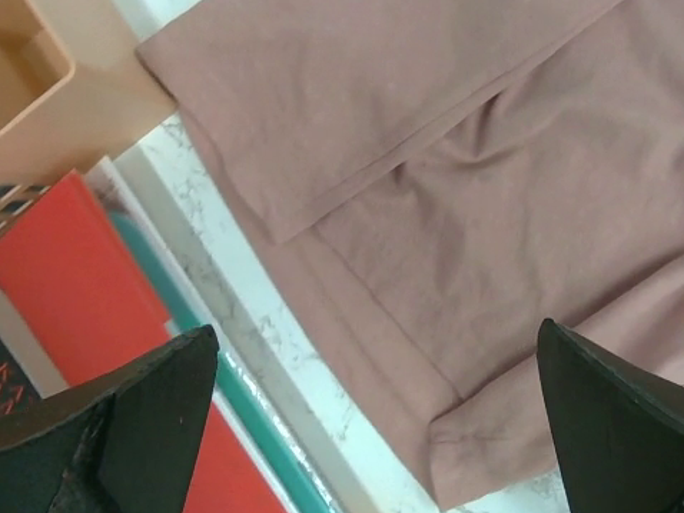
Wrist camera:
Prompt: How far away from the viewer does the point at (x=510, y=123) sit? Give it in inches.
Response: Approximately 11.1 inches.

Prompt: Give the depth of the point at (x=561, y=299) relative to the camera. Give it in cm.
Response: I'd say 28.8 centimetres.

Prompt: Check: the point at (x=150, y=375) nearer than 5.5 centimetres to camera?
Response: no

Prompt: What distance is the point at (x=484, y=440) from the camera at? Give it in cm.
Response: Estimated at 29.7 centimetres.

